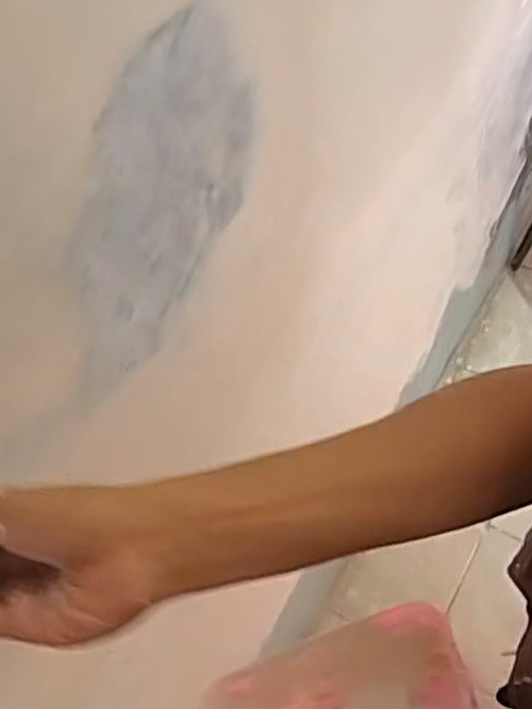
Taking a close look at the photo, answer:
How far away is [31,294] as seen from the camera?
21.79 inches

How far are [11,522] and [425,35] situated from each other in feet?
2.862

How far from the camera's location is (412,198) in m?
1.317

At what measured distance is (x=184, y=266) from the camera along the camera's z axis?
65.1 cm

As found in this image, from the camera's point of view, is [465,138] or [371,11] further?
[465,138]

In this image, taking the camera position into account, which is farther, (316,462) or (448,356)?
(448,356)

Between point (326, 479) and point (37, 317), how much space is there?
25.5cm

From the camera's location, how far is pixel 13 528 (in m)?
0.391

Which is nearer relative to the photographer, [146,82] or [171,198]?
[146,82]

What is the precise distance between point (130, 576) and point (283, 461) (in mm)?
95

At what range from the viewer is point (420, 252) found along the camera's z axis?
1.426m

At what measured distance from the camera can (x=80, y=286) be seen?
570 mm

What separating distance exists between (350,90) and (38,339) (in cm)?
67.6

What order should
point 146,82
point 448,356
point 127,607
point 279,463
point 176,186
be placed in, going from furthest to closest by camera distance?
point 448,356 > point 176,186 > point 146,82 > point 279,463 > point 127,607

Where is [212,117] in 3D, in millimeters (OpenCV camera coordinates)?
(-36, -173, 604)

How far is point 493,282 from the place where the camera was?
70.02 inches

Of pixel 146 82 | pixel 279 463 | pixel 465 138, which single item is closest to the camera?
pixel 279 463

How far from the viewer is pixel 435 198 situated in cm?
134.4

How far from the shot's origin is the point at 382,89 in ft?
3.613

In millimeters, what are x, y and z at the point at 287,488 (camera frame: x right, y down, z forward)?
(12, 69, 404)

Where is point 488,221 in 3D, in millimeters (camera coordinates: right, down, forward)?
(433, -257, 1497)

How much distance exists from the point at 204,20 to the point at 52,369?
26.0 cm

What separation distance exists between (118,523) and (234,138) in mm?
377
